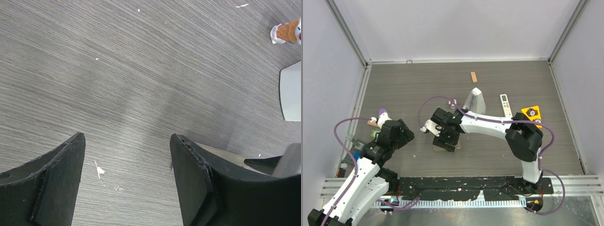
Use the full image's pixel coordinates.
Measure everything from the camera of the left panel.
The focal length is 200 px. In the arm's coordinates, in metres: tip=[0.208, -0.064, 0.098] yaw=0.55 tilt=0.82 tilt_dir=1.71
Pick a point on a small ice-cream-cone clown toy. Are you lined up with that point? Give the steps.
Small ice-cream-cone clown toy: at (300, 28)
Going straight down, the gripper lands at: (101, 120)
Offset right in the picture ≈ 0.254 m
Offset up in the picture ≈ 0.113 m
Picture right, in the arm's axes = (cos(yaw), sin(yaw)) = (cos(0.55), sin(0.55)) = (0.853, 0.523)
Picture up, in the arm's axes = (-sin(yaw), cos(yaw)) = (-0.523, 0.853)
Move = offset right × picture right + offset up × picture up = 0.254 × (0.853, 0.523) + 0.113 × (-0.523, 0.853) = (0.158, 0.229) m
Target = tip + move = (0.208, -0.064) + (0.158, 0.229) = (0.366, 0.165) m
Length of the move = √(0.158² + 0.229²) = 0.278 m
Lined up (within 0.02 m)? 0.278 ≥ 0.02, so no
